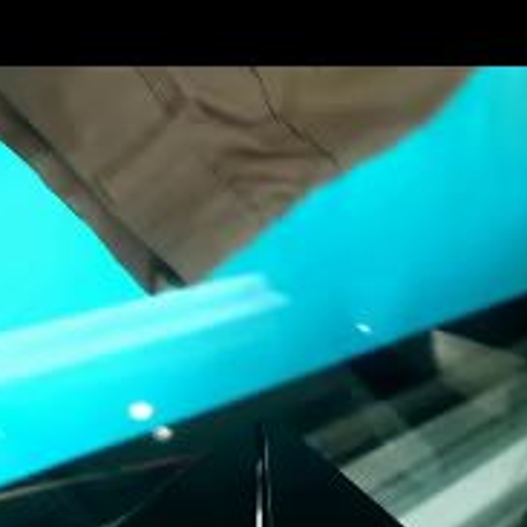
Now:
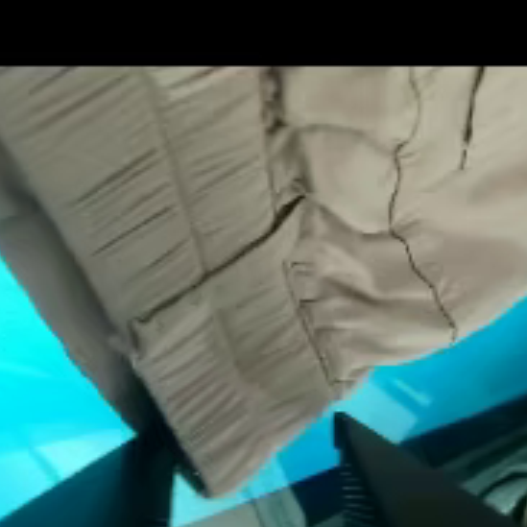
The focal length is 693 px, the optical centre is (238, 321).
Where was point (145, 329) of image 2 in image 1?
[100, 178]
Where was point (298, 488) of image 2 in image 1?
[352, 364]
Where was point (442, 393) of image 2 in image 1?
[471, 271]
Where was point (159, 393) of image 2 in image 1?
[127, 218]
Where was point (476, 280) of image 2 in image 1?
[343, 120]
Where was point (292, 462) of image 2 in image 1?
[333, 339]
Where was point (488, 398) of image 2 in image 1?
out of view
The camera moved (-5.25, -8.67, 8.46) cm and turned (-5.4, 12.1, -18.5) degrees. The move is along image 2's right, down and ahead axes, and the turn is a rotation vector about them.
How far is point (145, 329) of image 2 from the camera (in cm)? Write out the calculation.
Same point in image 1: (100, 178)
Lens distortion: small
Corrected for the turn = (100, 178) rotated by (5.4, -12.1, 18.5) degrees = (5, 33)
Parallax in y = 33 − 329 = -296 px
Pixels from centre = 33 − 321 = -288 px
Depth = (focal length × move down − pixels from centre × move ahead) ÷ parallax = (693 × (-8.67) − (-288) × 8.46) ÷ (-296) = (-6008.31 − (-2436.48)) ÷ (-296) = -3571.83 ÷ (-296) = 12.1 cm
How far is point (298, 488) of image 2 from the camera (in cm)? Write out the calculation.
Same point in image 1: (352, 364)
Lens distortion: small
Corrected for the turn = (352, 364) rotated by (5.4, -12.1, 18.5) degrees = (198, 310)
Parallax in y = 310 − 488 = -178 px
Pixels from centre = 310 − 321 = -11 px
Depth = (focal length × move down − pixels from centre × move ahead) ÷ parallax = (693 × (-8.67) − (-11) × 8.46) ÷ (-178) = (-6008.31 − (-93.06)) ÷ (-178) = -5915.25 ÷ (-178) = 33.2 cm
